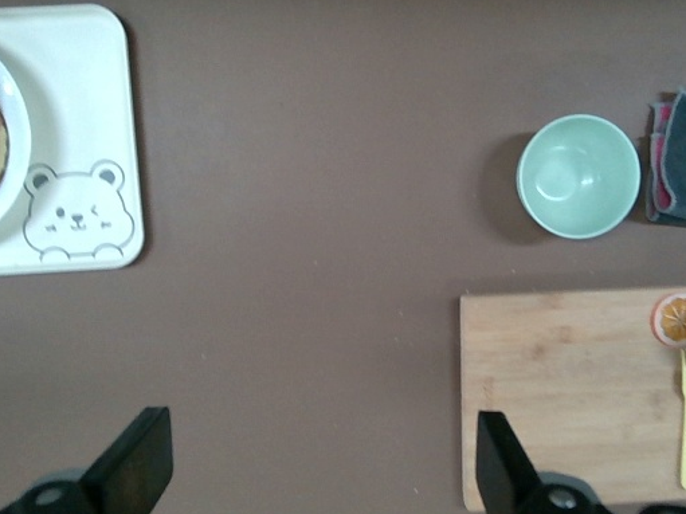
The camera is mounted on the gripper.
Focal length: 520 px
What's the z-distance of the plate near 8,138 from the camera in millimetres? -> Depth: 522 millimetres.
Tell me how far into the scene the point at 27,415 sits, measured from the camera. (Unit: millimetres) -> 578 millimetres from the camera.
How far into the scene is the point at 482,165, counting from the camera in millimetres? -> 543 millimetres, roughly.
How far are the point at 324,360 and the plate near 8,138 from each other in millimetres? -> Approximately 391 millimetres.
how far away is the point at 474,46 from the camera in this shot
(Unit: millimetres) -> Estimated at 529 millimetres.
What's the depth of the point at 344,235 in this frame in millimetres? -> 553 millimetres.
